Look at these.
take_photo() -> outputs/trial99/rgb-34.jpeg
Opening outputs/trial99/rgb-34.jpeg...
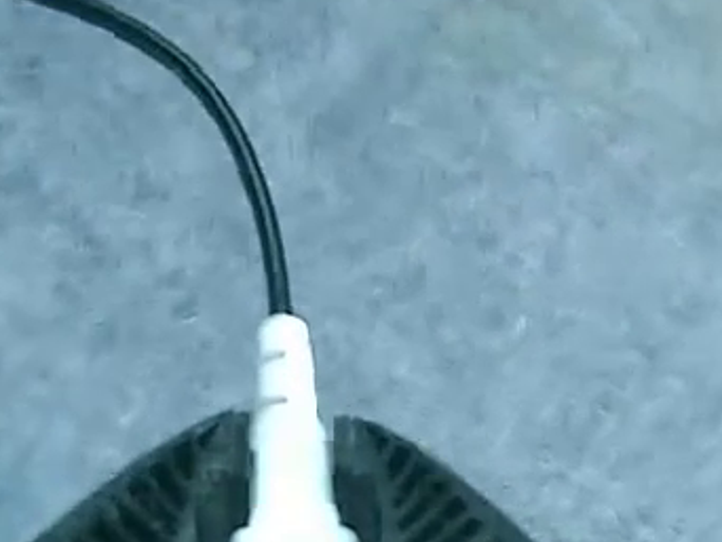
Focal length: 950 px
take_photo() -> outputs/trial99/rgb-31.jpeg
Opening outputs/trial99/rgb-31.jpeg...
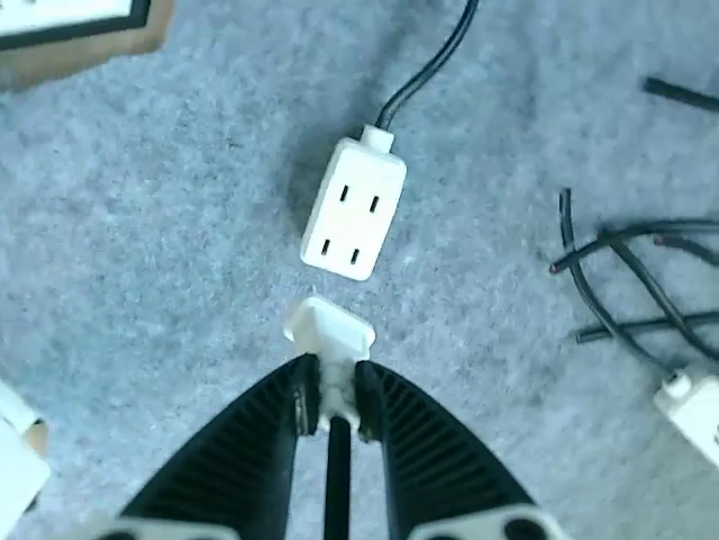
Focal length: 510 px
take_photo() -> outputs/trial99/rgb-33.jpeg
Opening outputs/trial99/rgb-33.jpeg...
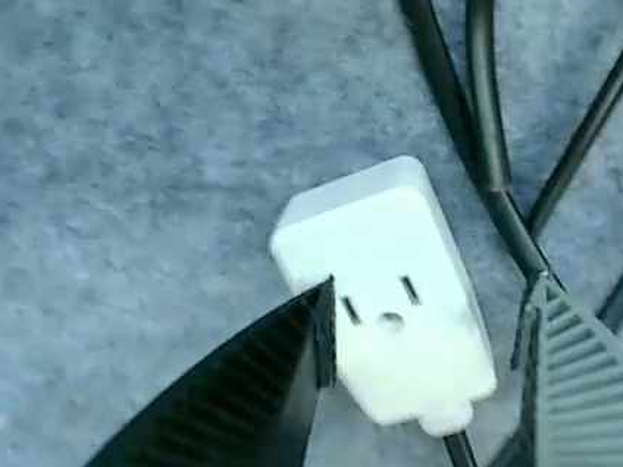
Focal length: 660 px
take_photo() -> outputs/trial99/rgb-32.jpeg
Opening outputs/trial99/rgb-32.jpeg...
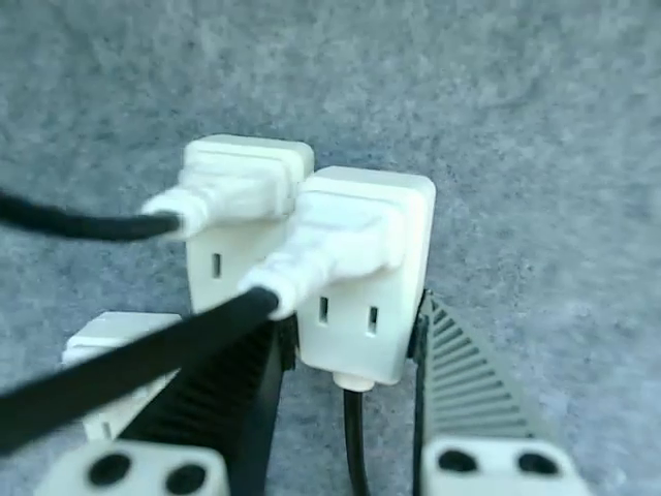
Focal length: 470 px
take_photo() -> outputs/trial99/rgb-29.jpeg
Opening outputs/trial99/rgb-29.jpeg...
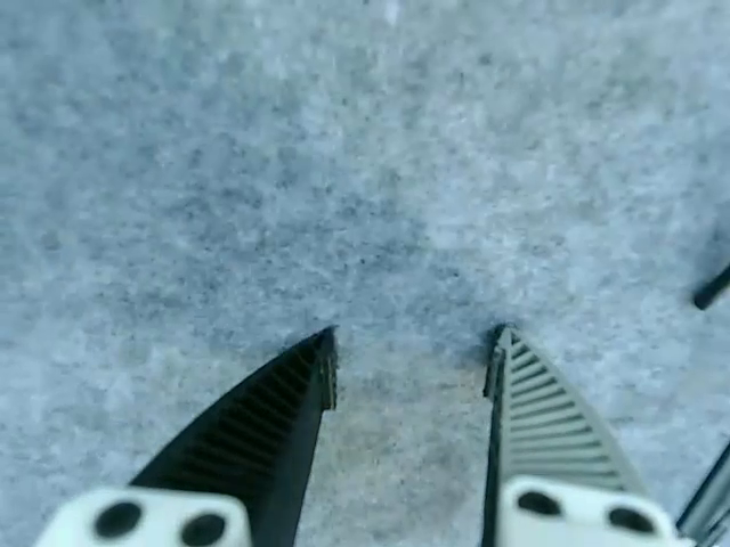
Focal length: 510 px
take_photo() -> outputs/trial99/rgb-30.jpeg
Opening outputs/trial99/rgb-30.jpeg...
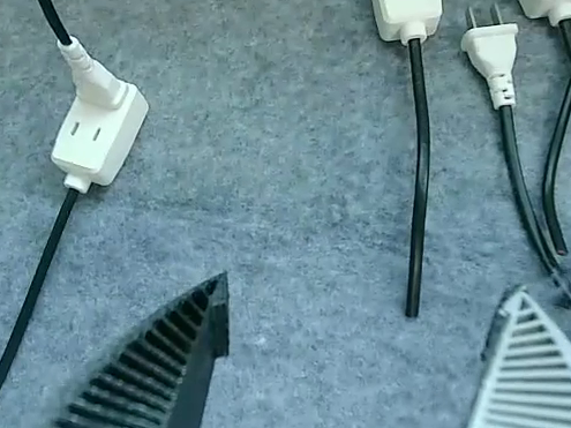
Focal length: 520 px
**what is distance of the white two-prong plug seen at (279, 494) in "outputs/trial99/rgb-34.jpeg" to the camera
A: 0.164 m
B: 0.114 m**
B

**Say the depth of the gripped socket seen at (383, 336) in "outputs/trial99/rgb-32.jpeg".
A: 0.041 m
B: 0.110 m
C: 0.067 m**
B

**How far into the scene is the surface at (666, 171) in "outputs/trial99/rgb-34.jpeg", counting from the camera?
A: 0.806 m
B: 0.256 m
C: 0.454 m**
B

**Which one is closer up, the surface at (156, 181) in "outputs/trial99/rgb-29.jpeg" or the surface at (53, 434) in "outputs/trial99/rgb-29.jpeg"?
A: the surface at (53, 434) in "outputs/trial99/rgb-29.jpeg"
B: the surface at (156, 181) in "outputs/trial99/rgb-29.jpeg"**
B

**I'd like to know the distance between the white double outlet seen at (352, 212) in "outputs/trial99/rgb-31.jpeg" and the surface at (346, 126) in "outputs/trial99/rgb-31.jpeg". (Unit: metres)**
0.034 m

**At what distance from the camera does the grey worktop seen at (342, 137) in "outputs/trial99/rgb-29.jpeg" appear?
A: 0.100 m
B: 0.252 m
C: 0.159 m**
A

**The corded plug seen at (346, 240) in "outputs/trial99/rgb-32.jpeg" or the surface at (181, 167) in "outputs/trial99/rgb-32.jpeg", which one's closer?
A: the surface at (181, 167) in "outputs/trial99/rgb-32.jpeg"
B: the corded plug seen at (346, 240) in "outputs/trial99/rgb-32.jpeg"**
B

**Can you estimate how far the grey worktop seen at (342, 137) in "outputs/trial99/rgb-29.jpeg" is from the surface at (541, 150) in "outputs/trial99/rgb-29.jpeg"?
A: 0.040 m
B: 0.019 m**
A

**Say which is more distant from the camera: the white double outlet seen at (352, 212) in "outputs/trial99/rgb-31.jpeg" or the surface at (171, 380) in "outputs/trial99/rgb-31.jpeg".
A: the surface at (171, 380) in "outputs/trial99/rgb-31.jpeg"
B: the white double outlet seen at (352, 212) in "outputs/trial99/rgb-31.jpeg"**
A

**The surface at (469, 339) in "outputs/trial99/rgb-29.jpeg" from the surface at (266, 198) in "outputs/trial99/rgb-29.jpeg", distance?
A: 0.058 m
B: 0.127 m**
A

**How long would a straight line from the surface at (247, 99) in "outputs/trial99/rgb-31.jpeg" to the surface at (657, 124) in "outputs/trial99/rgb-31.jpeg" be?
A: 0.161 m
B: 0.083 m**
A

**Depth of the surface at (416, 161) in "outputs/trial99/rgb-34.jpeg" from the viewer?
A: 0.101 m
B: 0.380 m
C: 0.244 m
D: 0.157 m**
C

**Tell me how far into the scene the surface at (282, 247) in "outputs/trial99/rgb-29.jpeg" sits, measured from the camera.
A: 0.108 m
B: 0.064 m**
A

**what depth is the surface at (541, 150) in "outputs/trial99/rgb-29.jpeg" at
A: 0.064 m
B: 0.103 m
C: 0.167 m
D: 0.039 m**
B

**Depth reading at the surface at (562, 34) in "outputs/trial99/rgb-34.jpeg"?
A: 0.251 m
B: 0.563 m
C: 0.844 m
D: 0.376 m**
A

